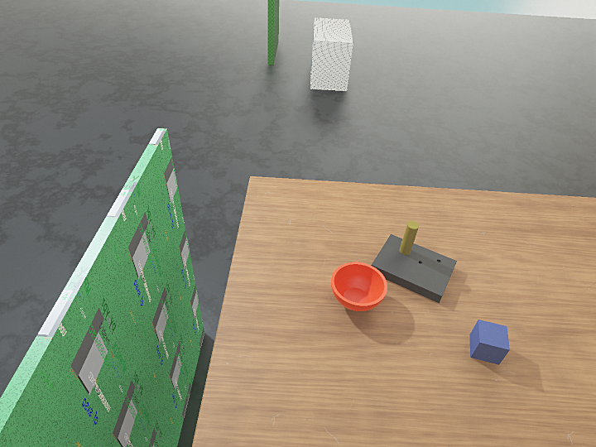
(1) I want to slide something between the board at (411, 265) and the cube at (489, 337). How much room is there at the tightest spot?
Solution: 69 mm
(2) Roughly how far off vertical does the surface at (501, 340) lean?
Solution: 90 deg
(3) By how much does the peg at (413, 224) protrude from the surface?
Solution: 66 mm
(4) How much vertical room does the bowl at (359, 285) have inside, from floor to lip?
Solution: 39 mm
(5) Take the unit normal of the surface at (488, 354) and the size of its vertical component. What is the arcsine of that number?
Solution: 0 deg
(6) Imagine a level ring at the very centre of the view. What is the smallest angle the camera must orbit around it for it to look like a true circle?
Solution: 48 deg
